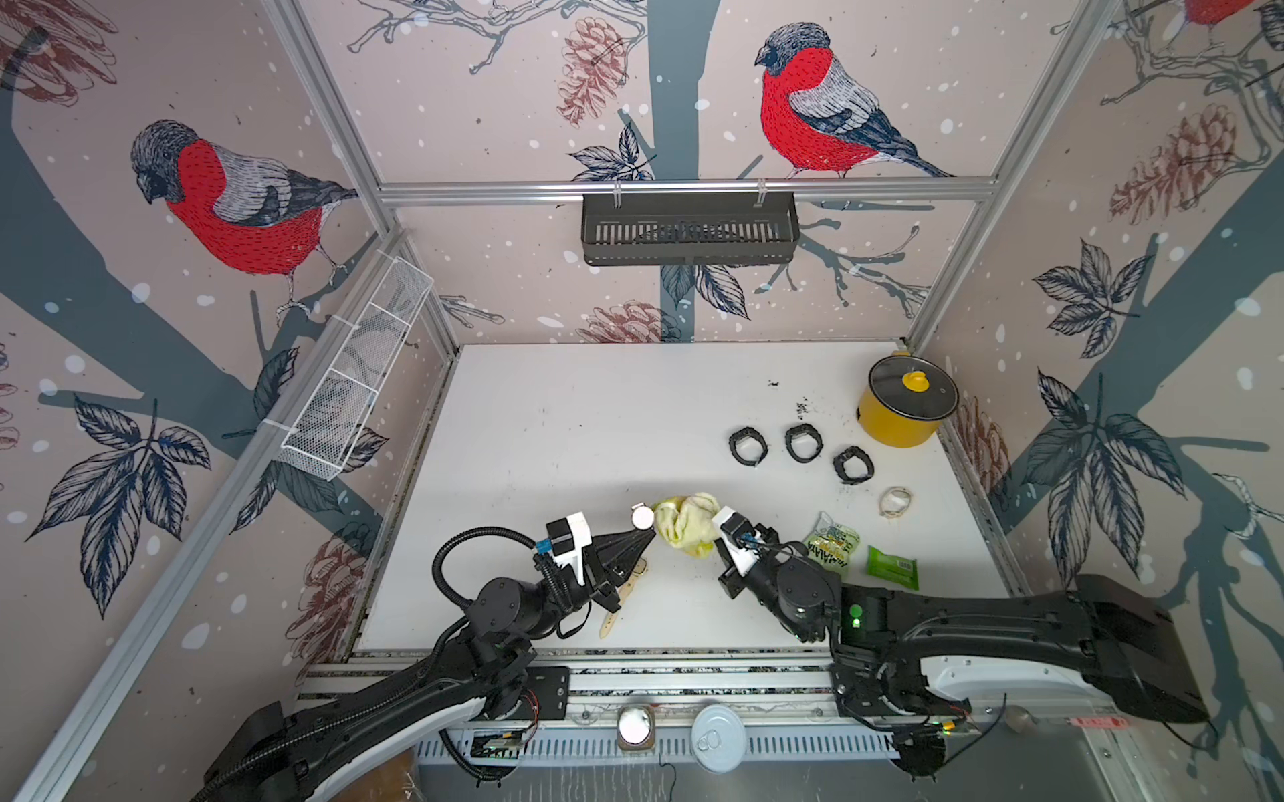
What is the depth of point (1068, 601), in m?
0.47
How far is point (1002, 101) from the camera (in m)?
0.84
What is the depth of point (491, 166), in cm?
92.4
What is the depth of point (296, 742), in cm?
46.2
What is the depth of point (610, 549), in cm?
62.3
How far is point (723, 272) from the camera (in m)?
1.13
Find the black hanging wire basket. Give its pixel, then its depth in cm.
(676, 228), 107.9 cm
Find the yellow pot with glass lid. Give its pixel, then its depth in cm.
(905, 399), 98.3 cm
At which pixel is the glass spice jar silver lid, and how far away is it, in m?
(635, 721), 0.637 m
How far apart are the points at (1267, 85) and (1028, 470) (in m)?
0.59
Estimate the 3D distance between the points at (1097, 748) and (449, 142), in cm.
142.7
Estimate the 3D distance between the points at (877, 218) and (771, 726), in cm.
95.5
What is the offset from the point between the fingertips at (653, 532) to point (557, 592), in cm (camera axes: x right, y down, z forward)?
-12.1, 6.5, -3.6
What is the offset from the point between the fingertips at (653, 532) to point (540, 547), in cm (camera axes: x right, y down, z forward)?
-13.1, -0.8, -8.3
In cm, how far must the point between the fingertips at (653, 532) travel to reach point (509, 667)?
23.7
